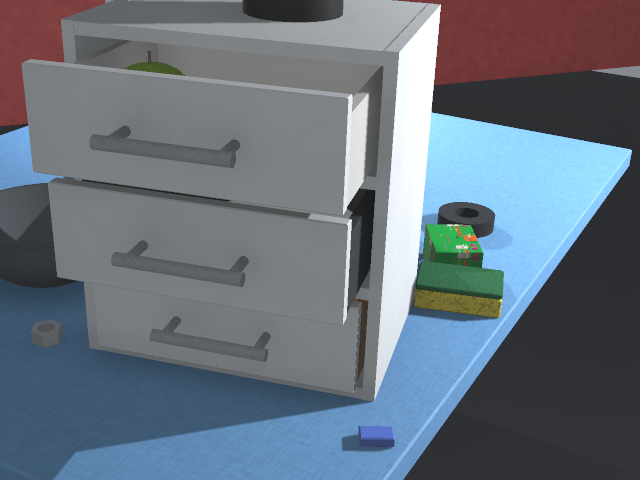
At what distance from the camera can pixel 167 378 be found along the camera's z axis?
818 millimetres

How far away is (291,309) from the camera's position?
0.699 m

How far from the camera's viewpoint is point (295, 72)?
82.1 cm

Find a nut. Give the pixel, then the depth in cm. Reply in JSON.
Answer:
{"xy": [46, 333], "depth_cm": 85.5}

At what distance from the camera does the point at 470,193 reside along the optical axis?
4.107 feet

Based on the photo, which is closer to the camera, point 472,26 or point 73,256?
point 73,256

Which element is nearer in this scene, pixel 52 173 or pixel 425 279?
pixel 52 173

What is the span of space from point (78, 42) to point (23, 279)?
0.293 m

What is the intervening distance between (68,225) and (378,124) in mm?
262

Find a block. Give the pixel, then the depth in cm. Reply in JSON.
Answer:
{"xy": [376, 436], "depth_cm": 73.7}

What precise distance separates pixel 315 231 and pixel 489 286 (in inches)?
13.13

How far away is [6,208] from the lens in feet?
3.370

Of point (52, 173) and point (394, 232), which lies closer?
point (52, 173)

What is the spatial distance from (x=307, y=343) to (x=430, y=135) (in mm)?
771

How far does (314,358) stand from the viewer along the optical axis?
0.781 metres

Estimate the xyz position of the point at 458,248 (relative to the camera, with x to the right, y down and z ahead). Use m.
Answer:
(0.153, 0.009, 0.996)

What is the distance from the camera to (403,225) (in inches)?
32.08

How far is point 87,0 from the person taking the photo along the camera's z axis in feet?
12.742

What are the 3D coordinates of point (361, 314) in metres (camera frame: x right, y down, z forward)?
(0.036, 0.064, 0.778)
